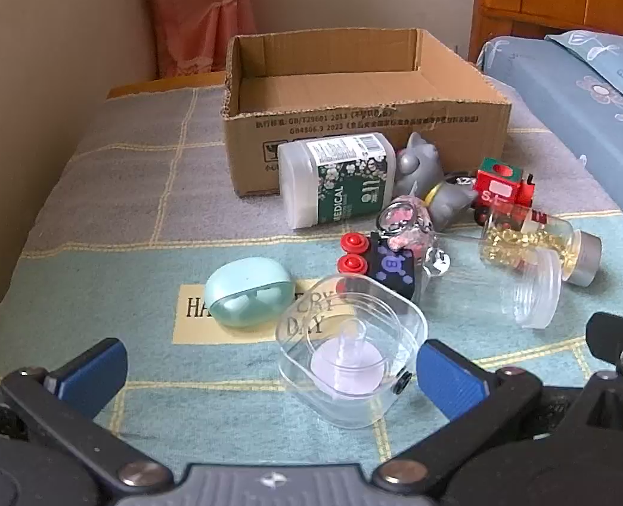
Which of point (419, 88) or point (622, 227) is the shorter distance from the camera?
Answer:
point (622, 227)
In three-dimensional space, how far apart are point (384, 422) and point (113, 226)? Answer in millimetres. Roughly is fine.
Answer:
266
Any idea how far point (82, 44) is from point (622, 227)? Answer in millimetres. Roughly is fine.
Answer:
751
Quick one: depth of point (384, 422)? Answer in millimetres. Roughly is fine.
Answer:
233
